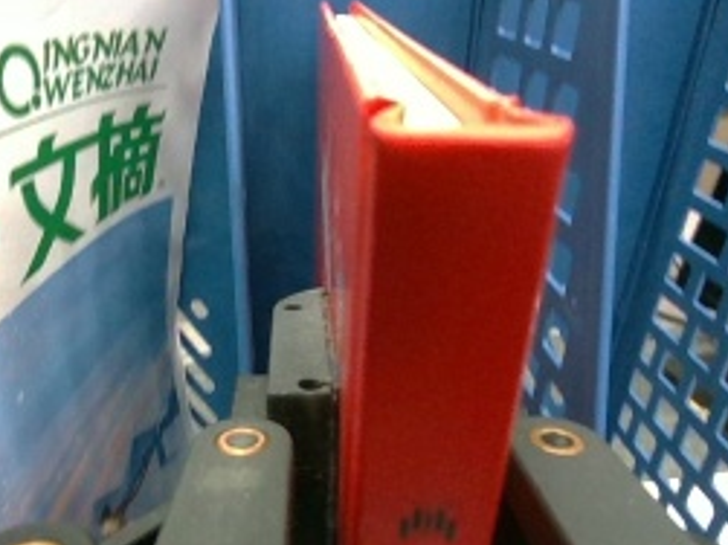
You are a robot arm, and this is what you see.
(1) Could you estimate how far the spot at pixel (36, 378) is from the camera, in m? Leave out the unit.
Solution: 0.15
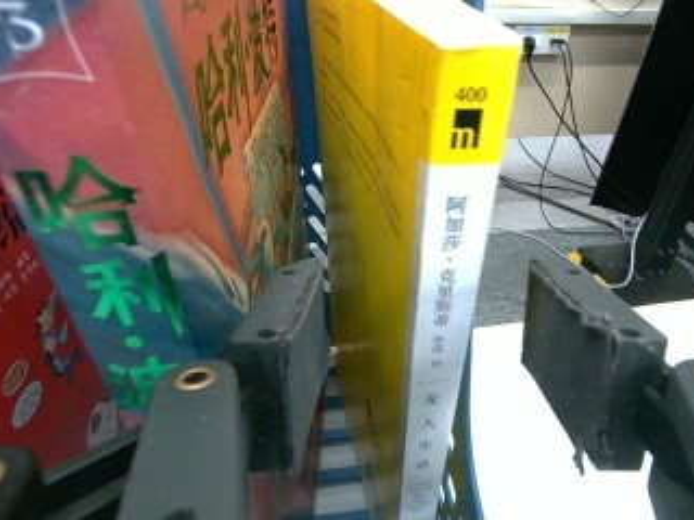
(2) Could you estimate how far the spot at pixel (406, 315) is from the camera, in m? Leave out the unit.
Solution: 0.11
